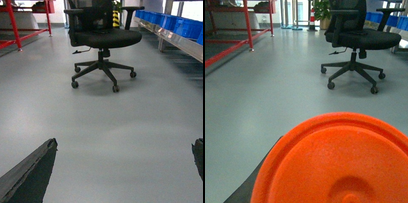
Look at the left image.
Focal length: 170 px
am i right that point <34, 159> is further from camera than the steel conveyor rail near <198, 49>
(yes/no)
no
what depth is point <199, 27> at
Roughly is fine.
1.5 meters
which is nearer, point <53, 148> or point <186, 48>
point <53, 148>
If I'm looking through this camera, how far away is point <95, 38>? Roughly is fine.
1.2 meters
Quick check: how far is point <197, 31> from the steel conveyor rail near <198, 49>? Roughly is fine.
0.4 meters
Could you estimate how far point <74, 46> is from the camera? Roughly is fine.
1.4 meters
Checking: how far is point <197, 31> from my camera right now? Roughly is fine.
1.5 meters
